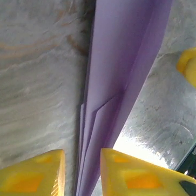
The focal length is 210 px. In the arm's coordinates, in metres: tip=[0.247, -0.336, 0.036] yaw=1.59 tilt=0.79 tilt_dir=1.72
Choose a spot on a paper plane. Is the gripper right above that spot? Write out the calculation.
Paper plane: at (130, 32)
Spot straight below the gripper: (51, 138)
Offset right in the image: about 0.061 m
Offset up in the image: about 0.048 m
Image right, in the arm's axes = (cos(yaw), sin(yaw)) = (cos(1.59), sin(1.59)) = (-0.019, 1.000)
Image up, in the arm's axes = (-sin(yaw), cos(yaw)) = (-1.000, -0.019)
Move = offset right * image right + offset up * image up = 0.061 * (-0.019, 1.000) + 0.048 * (-1.000, -0.019) = (-0.049, 0.060) m
Goal = tip + move = (0.247, -0.336) + (-0.049, 0.060) = (0.198, -0.276) m
Distance to move = sqrt((-0.049)^2 + 0.060^2) = 0.077 m
Lined up (within 0.02 m)? 0.077 >= 0.02, so no
